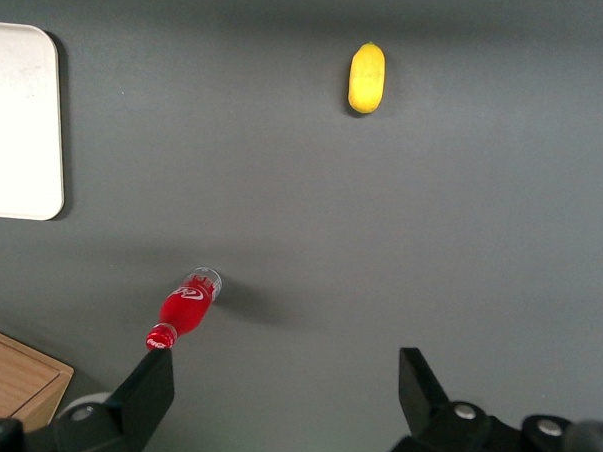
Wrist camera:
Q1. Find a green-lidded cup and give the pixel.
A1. I don't see the green-lidded cup anywhere in the frame.

Q2. Locate a yellow fruit with one point.
A2. 367,78

Q3. Where in the image can you see a red bottle?
A3. 184,309

Q4. What is the depth value of the white tray? Tell me briefly.
A4. Around 552 mm.

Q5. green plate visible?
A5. no

